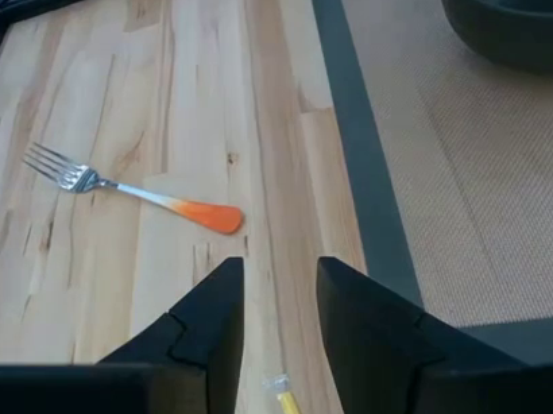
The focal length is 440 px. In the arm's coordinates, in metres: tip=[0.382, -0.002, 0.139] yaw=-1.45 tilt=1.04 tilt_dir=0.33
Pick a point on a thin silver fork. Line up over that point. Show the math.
Thin silver fork: pixel (73, 174)
Going straight down, the gripper lands at: (364, 410)
Gap right in the picture: about -0.219 m
Gap up in the picture: about 0.205 m
Picture right, in the arm's axes = (cos(yaw), sin(yaw)) = (cos(-1.45), sin(-1.45)) = (0.121, -0.993)
Picture up, in the arm's axes = (-sin(yaw), cos(yaw)) = (0.993, 0.121)
Move = gap right * picture right + gap up * picture up = -0.219 * (0.121, -0.993) + 0.205 * (0.993, 0.121) = (0.177, 0.242) m
New position = tip + move = (0.382, -0.002) + (0.177, 0.242) = (0.559, 0.240) m
Distance to move = sqrt(0.177^2 + 0.242^2) = 0.300 m
Lined up to begin with (within 0.02 m)? 0.300 >= 0.02, so no
